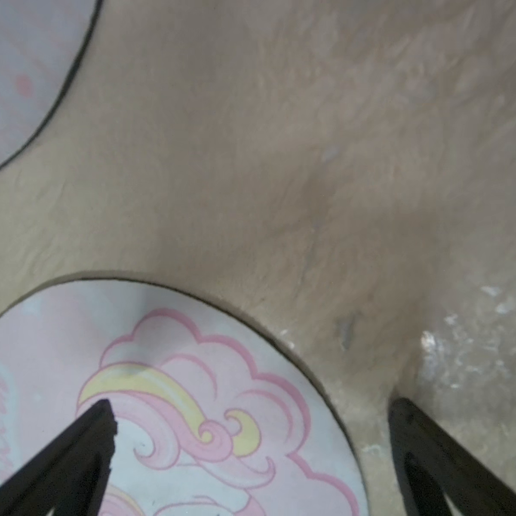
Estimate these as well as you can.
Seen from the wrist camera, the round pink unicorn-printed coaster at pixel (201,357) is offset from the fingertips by 0.019 metres to the left.
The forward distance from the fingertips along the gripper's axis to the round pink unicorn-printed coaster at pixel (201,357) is 0.018 metres.
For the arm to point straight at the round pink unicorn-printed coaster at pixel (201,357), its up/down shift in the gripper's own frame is 0.009 metres up.
